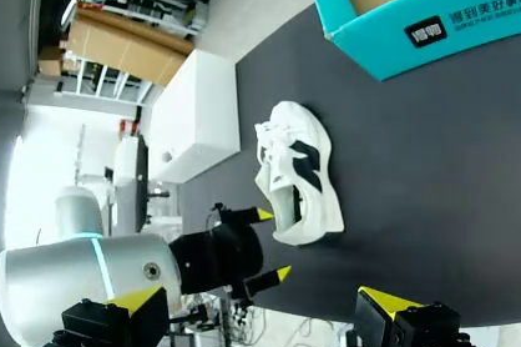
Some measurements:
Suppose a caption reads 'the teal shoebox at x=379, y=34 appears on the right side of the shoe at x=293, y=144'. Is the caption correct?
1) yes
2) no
1)
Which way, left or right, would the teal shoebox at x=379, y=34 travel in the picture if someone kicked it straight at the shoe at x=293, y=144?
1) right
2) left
2)
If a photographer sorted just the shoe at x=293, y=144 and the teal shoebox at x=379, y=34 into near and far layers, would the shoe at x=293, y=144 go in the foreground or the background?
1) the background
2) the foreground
1)
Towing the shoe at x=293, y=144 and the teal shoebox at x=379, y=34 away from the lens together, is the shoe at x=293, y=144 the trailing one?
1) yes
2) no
2)
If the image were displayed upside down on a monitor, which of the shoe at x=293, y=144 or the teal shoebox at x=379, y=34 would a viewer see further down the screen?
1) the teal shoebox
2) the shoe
1)
